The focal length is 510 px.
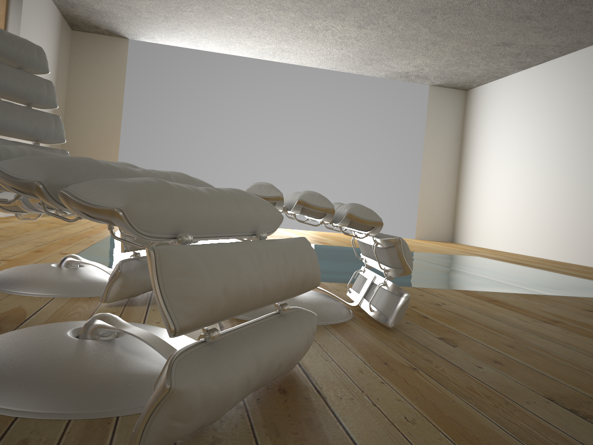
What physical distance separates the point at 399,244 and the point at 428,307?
0.62 metres

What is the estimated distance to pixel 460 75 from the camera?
7390 mm

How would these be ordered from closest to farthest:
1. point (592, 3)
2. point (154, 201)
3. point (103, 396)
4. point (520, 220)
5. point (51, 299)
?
point (154, 201) → point (103, 396) → point (51, 299) → point (592, 3) → point (520, 220)

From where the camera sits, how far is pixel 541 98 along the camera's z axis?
6.48 meters

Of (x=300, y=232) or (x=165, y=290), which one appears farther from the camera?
(x=300, y=232)

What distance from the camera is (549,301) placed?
8.59 ft

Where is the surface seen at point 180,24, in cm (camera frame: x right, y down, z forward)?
(-142, -224, 629)

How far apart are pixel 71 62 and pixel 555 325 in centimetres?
685

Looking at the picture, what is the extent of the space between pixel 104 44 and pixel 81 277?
6.10 metres

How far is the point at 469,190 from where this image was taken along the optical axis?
26.0 feet

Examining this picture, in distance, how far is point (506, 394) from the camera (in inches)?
44.6

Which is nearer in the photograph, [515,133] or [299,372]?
[299,372]

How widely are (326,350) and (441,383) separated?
308 millimetres

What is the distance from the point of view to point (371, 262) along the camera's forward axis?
6.33 feet

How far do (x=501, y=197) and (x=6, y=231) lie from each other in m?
6.02

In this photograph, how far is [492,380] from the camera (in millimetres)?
1223

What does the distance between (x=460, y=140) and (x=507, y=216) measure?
179cm

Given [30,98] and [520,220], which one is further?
[520,220]

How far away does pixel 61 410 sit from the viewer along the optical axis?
2.71ft

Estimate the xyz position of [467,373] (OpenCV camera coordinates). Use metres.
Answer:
(0.42, 0.41, 1.26)

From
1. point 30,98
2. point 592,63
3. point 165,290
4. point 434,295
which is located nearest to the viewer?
point 165,290

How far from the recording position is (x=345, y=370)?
120cm

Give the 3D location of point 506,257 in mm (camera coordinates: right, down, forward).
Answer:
(2350, 565, 5746)
